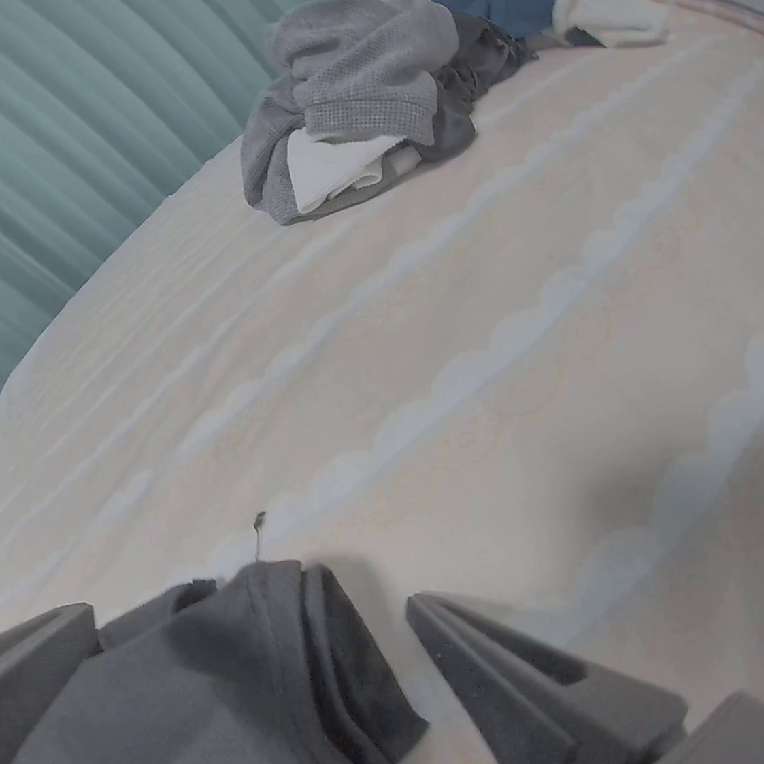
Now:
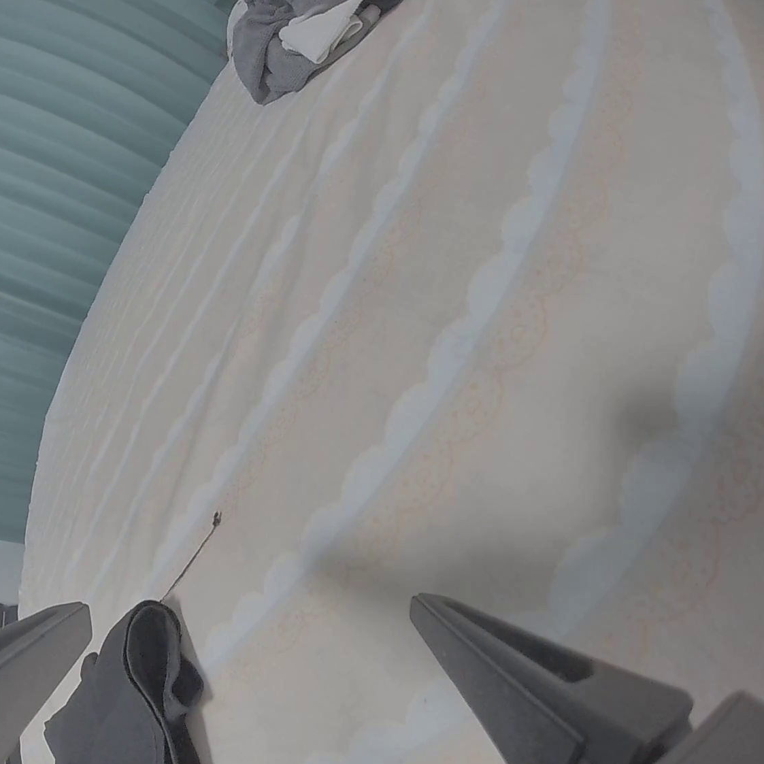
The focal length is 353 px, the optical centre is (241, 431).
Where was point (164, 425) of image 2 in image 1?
[21, 563]
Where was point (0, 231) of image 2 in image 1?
[20, 173]
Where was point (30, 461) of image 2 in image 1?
out of view
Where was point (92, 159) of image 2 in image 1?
[134, 130]
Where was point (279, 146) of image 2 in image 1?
[211, 311]
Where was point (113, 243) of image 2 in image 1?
[128, 221]
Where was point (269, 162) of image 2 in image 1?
[193, 328]
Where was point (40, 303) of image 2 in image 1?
[39, 256]
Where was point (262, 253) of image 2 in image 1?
[115, 483]
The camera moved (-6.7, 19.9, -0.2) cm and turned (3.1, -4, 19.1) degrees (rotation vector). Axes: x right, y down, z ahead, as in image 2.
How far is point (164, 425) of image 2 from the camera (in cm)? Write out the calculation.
In image 1: (21, 563)
Lens distortion: too large to triangulate
Depth by eye ≈ 28.9 cm
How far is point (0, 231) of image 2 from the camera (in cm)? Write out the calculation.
In image 1: (20, 173)
Lens distortion: too large to triangulate
Depth by eye ≈ 115.0 cm
